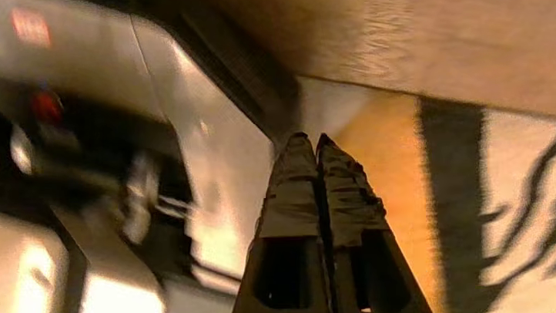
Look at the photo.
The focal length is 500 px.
the depth at pixel x=292, y=17 (centimetres)? Digits only. Answer: 61.8
Could you figure out which of pixel x=550, y=247 and pixel x=538, y=25 is farther away? Answer: pixel x=550, y=247
depth from camera for pixel x=463, y=63
[centimetres] Digits only. Answer: 61.2
How distant is pixel x=167, y=87 from pixel x=403, y=154 (centimetres)? Digits only. Answer: 39.6
Tell me if pixel x=77, y=42 is farther away than pixel x=403, y=154. Answer: No.
Give the depth of pixel x=167, y=87 relative to the camera. [centimetres] Digits only. Answer: 44.0
If you stretched a string from pixel x=463, y=63 straight to pixel x=77, y=42, how long would it be (centimetres)? Digits only. Answer: 44.0
